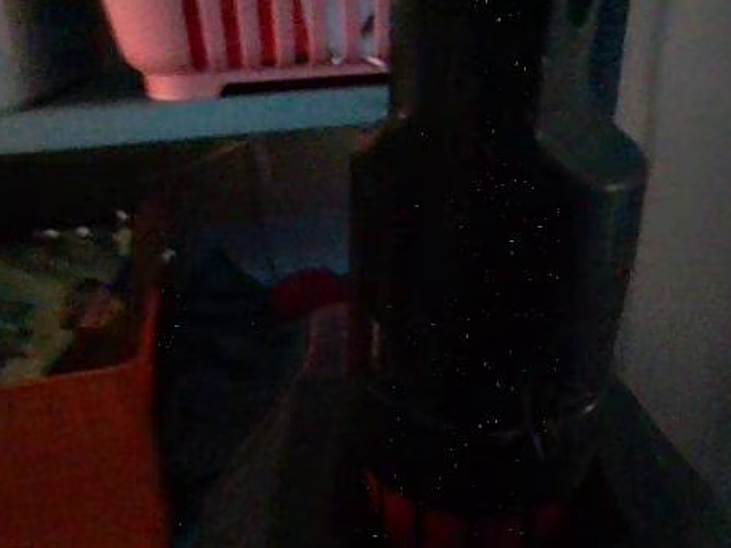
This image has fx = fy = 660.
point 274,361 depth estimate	501 mm
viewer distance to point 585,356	56 mm
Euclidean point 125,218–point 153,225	48 mm
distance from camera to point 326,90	388 mm
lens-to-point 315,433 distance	64 mm
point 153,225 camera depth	576 mm
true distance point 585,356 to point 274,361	458 mm
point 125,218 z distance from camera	608 mm
